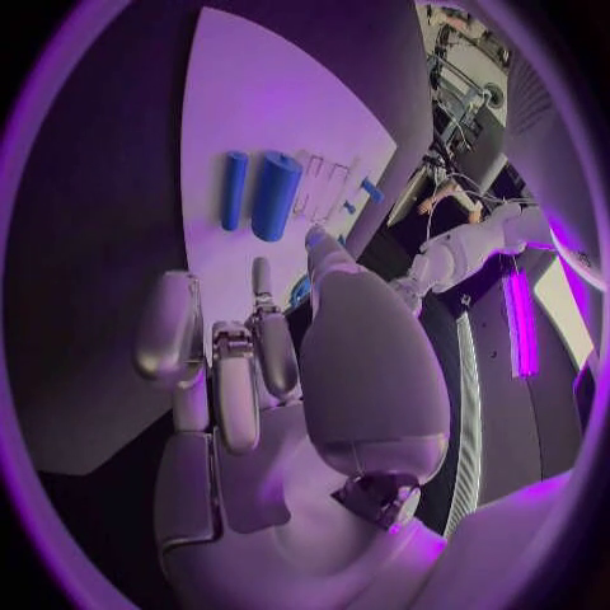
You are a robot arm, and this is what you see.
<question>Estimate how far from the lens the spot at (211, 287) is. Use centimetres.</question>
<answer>17.2 cm.</answer>
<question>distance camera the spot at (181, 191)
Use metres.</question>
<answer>0.088 m.</answer>
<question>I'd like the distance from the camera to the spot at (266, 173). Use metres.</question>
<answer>0.110 m.</answer>
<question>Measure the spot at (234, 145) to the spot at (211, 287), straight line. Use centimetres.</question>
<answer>11.9 cm.</answer>
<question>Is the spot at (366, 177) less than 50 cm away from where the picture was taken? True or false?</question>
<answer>True.</answer>
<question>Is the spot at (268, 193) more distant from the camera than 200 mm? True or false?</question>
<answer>False.</answer>
